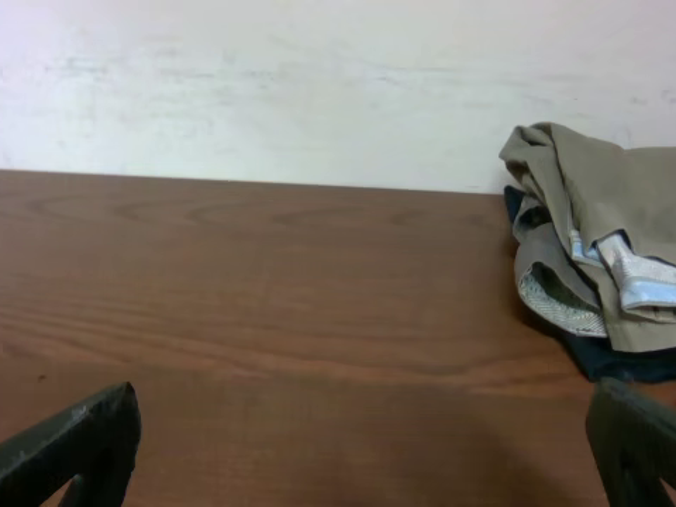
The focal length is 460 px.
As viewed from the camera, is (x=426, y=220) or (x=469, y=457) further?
(x=426, y=220)

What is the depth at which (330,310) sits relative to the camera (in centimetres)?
39.6

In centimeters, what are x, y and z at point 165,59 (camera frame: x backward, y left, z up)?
(-56.7, 21.1, 23.8)

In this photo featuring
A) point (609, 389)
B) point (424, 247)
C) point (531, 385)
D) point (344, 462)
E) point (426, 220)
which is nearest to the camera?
point (609, 389)

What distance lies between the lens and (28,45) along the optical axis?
581 millimetres

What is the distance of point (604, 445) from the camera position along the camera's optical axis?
0.287ft

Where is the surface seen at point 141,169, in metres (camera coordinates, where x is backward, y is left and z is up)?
(-0.651, 0.274, 0.117)

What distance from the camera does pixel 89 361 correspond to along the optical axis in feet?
1.132

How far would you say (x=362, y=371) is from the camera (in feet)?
1.093

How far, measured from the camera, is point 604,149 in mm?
444

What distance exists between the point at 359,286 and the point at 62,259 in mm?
298

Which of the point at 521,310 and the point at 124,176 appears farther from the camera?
the point at 124,176

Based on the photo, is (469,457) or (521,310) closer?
(469,457)

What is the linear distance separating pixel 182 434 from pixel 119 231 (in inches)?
11.96

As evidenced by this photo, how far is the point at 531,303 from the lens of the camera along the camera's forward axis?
331mm

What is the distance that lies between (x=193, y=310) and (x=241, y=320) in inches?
1.77

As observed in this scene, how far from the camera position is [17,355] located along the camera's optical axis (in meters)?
0.350

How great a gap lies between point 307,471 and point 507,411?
136 mm

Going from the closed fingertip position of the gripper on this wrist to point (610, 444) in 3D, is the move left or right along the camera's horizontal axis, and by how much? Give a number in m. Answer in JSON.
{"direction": "right", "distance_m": 0.048}

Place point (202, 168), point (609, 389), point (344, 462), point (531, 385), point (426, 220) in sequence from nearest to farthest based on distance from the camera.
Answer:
point (609, 389), point (344, 462), point (531, 385), point (426, 220), point (202, 168)

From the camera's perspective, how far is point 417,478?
261 millimetres

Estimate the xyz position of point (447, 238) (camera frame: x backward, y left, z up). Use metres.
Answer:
(-0.499, -0.121, 0.016)

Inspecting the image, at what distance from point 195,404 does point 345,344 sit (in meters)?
0.117

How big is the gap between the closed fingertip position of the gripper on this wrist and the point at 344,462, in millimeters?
197

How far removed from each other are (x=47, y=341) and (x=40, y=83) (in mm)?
409

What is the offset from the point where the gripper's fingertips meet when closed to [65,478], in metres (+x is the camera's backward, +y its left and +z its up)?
(0.020, 0.048, -0.002)

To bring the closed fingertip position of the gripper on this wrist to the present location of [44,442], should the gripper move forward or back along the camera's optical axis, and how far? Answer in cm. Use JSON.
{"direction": "back", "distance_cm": 2.4}
